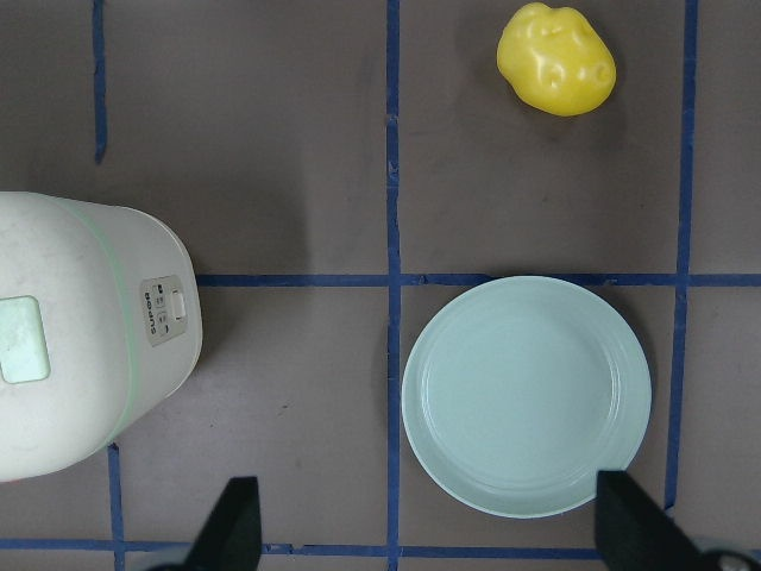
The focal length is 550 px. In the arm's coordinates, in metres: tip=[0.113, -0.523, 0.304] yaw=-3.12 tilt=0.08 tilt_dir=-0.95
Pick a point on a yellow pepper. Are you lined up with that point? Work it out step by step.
Yellow pepper: pixel (555, 62)
Where the gripper would land: (414, 345)
Offset right in the image ≈ 0.108 m
Offset up in the image ≈ 0.213 m
Image right, in the arm's axes = (cos(yaw), sin(yaw)) = (cos(-3.12), sin(-3.12)) = (-1.000, -0.022)
Image up, in the arm's axes = (-sin(yaw), cos(yaw)) = (0.022, -1.000)
Move = offset right · image right + offset up · image up = 0.108 · (-1.000, -0.022) + 0.213 · (0.022, -1.000) = (-0.103, -0.215) m
New position = tip + move = (0.113, -0.523) + (-0.103, -0.215) = (0.010, -0.738) m
Distance to move = √((-0.103)² + (-0.215)²) = 0.238 m
Lined up (within 0.02 m)? 0.238 ≥ 0.02, so no
